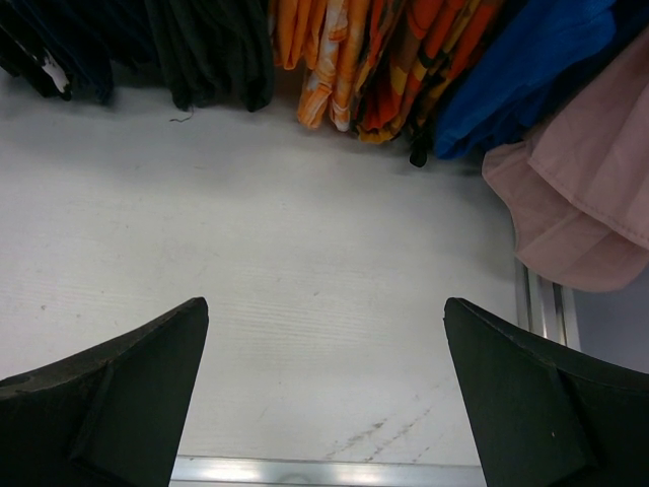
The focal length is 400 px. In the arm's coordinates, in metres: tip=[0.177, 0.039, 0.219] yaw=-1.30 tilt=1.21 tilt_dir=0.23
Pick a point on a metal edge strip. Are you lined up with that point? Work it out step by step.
Metal edge strip: at (190, 469)
Spot straight below the gripper: (298, 362)
Offset right in the picture ~ -0.087 m
Offset up in the picture ~ -0.086 m
Picture right, in the arm's axes = (cos(yaw), sin(yaw)) = (cos(-1.30), sin(-1.30)) = (0.267, -0.964)
Picture up, in the arm's axes = (-sin(yaw), cos(yaw)) = (0.964, 0.267)
Move = offset right * picture right + offset up * picture up = -0.087 * (0.267, -0.964) + (-0.086) * (0.964, 0.267) = (-0.106, 0.061) m
Goal = tip + move = (0.177, 0.039) + (-0.106, 0.061) = (0.071, 0.100) m
Length of the move = sqrt((-0.106)**2 + 0.061**2) = 0.122 m
Lined up (within 0.02 m)? 0.122 >= 0.02, so no
